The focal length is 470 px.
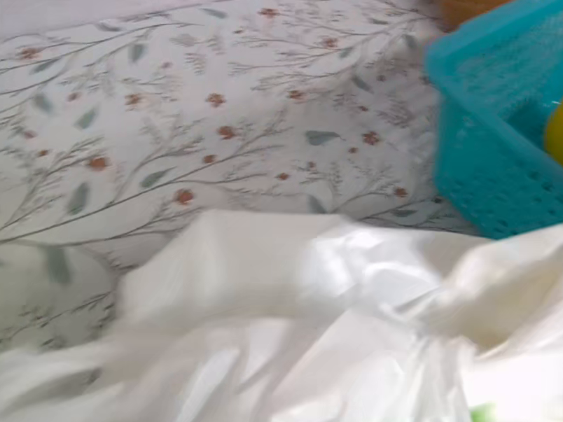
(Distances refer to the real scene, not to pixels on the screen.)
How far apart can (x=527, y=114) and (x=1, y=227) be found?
0.444 metres

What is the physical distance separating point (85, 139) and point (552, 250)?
341 millimetres

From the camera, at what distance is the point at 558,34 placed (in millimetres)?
413

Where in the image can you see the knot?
(438, 307)

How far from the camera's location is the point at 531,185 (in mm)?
284

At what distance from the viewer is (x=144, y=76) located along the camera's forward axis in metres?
0.429

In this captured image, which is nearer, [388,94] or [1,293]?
[1,293]

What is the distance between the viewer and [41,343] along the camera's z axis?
28.4 centimetres

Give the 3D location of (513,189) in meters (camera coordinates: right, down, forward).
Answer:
(0.152, -0.013, 0.301)

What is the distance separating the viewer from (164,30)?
471 mm

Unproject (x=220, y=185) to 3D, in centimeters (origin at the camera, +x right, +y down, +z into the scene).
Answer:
(-4.6, -1.7, 36.3)

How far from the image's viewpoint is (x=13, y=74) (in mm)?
419

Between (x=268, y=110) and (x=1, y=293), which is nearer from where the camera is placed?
(x=1, y=293)

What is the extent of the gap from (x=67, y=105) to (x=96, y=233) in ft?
0.416

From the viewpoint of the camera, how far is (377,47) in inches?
19.05

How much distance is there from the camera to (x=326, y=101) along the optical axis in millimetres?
426

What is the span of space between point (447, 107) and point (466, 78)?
47 mm

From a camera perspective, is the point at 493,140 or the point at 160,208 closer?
the point at 493,140
